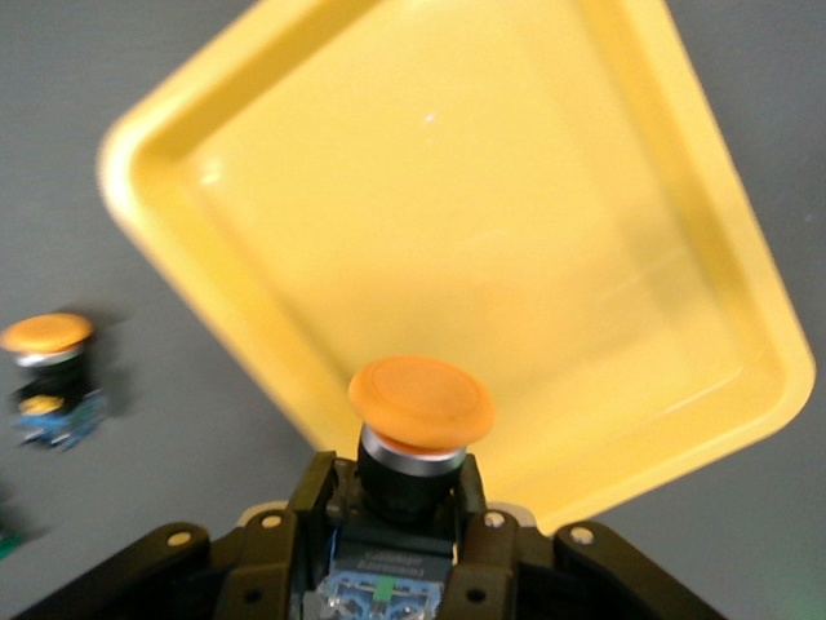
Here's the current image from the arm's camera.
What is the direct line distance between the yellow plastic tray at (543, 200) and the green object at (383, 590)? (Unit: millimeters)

around 206 mm

